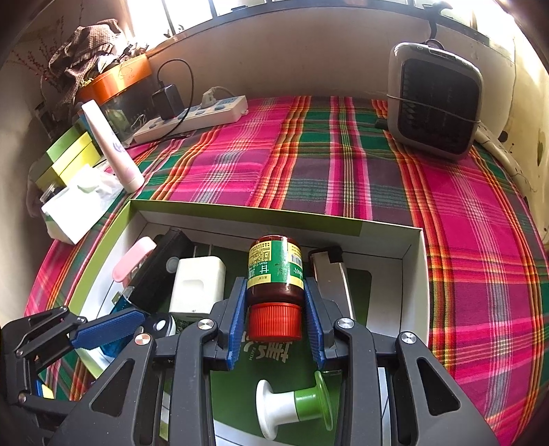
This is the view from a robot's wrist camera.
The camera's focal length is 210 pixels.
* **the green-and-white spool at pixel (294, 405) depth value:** 7 cm
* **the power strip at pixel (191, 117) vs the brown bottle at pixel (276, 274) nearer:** The brown bottle
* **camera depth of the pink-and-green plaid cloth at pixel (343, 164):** 21 cm
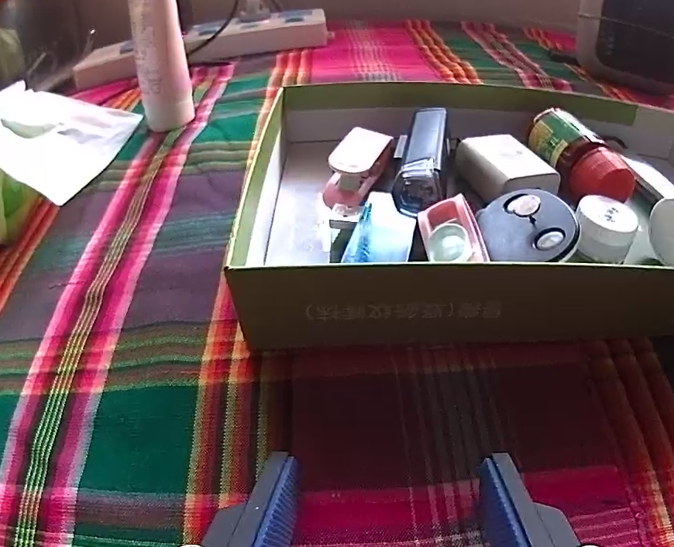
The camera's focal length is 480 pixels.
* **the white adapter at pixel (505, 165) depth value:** 19 cm
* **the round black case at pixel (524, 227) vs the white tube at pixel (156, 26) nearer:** The round black case
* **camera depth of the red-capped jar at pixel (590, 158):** 19 cm
